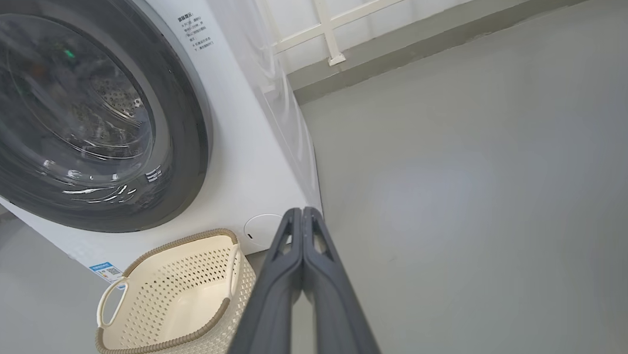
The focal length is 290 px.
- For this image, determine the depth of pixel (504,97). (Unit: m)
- That's 0.794 m.
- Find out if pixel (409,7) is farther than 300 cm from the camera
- no
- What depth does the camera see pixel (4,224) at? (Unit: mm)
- Depth: 1332 mm.
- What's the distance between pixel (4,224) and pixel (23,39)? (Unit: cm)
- Straight line: 162.1 cm.
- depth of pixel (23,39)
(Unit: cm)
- It's about 34.5 cm away.
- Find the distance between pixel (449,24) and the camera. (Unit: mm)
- Estimated at 1134 mm.
